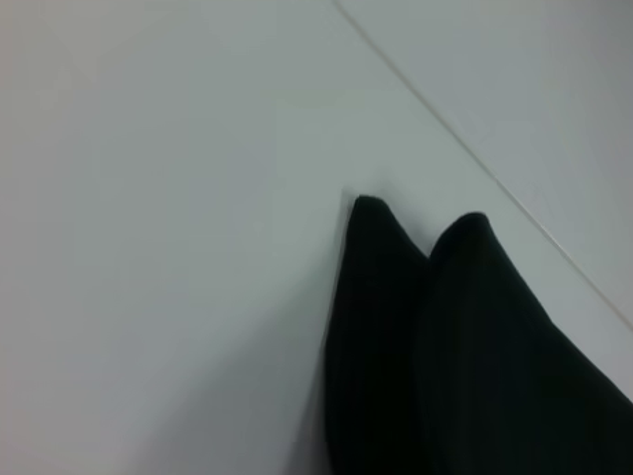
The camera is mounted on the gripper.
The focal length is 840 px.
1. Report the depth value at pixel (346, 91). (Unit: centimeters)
37.6 centimeters
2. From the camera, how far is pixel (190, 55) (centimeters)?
30.1 centimeters
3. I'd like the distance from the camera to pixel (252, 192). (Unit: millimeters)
285 millimeters
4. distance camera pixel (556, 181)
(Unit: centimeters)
51.0 centimeters
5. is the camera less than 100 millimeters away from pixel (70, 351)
no
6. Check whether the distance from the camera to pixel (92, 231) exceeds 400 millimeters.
no
